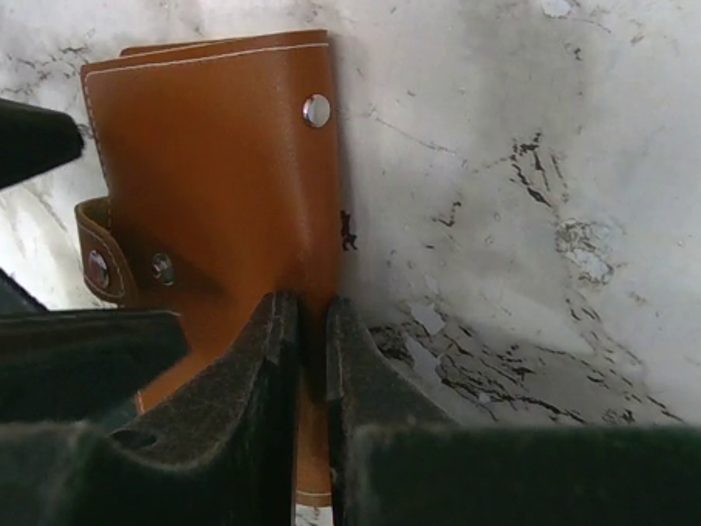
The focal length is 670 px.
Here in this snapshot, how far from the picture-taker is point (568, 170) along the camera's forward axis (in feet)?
0.386

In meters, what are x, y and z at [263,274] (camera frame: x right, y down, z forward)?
(-0.019, 0.002, 0.149)

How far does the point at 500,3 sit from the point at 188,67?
2.60 inches

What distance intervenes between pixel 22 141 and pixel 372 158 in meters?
0.090

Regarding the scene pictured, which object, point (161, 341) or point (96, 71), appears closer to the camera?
point (161, 341)

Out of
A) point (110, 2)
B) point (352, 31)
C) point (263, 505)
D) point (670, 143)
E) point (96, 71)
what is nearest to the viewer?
point (263, 505)

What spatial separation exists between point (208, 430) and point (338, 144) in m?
0.084

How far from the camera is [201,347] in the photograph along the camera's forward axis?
16.9cm

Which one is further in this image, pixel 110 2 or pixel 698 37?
pixel 110 2

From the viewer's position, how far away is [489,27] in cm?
11.8

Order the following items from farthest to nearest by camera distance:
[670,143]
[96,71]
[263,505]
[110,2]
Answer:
[110,2]
[96,71]
[670,143]
[263,505]

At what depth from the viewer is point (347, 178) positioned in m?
0.147

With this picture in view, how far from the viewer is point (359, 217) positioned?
0.148 meters

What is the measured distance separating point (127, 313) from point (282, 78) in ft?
0.185

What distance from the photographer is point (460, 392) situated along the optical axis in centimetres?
14.6

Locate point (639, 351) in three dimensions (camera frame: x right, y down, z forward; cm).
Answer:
(5.1, 1.6, 12.0)

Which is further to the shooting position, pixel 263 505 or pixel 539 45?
pixel 539 45

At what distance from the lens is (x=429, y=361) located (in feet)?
0.486

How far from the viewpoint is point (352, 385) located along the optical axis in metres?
0.093

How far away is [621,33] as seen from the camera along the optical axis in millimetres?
106

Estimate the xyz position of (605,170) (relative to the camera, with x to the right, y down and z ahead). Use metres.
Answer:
(0.043, -0.016, 0.114)

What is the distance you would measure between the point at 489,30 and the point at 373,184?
4.1 centimetres

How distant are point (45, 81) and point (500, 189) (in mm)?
156
